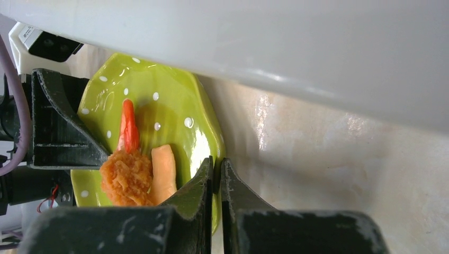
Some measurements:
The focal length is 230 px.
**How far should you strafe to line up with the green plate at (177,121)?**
0.034 m left, roughly.

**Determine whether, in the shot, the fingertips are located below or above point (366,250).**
In the shot, the fingertips are above point (366,250).

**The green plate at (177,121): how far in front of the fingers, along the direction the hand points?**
The green plate at (177,121) is 0.041 m ahead.

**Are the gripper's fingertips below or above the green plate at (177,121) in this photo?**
The gripper's fingertips appear below the green plate at (177,121) in the photo.

